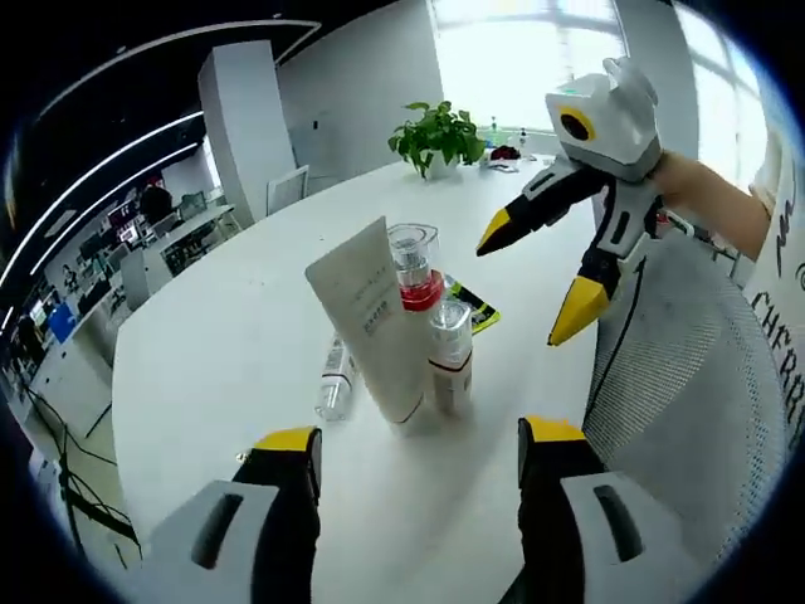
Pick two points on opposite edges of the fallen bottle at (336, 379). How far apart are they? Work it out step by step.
Real span ≈ 3.6 cm
Edges: (320, 377), (354, 382)
Span in pixels = √((354 − 320)² + (382 − 377)²) = 34 px
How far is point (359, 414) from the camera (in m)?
0.252
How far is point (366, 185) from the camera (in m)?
1.084
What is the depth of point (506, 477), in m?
0.178
